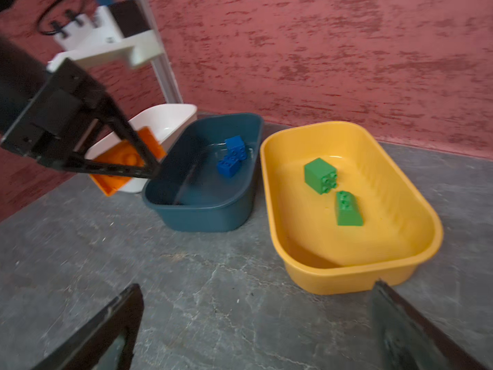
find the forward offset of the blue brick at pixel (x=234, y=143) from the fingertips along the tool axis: 359 millimeters
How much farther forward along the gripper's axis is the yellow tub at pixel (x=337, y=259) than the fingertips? 135 millimeters
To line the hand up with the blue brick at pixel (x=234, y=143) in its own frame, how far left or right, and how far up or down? left by 30 millimeters, down by 80 millimeters
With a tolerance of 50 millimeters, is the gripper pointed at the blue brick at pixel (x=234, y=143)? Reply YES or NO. NO
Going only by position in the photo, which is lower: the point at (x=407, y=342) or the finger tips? the point at (x=407, y=342)
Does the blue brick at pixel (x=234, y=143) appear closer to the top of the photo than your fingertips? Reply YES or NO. YES
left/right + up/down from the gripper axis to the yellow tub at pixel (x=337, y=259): right by 103 millimeters, down by 129 millimeters
